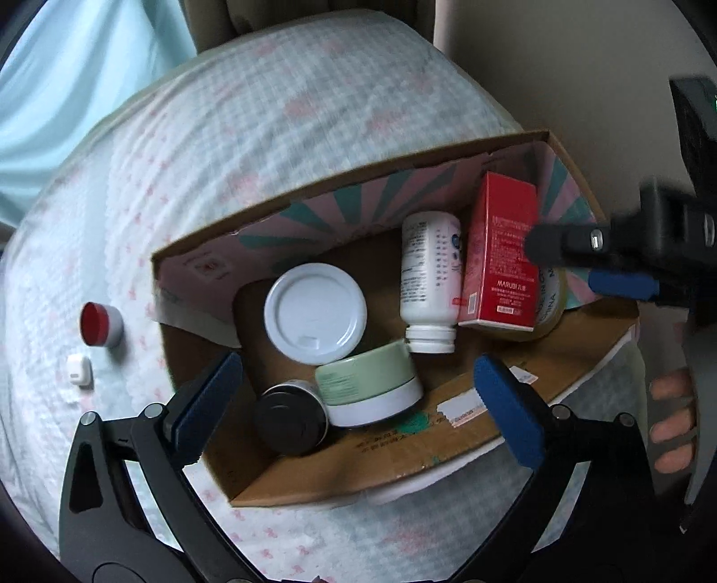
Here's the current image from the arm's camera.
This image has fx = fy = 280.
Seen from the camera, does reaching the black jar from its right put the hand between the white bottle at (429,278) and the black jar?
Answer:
yes
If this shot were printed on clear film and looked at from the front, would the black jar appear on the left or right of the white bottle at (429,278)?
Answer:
left
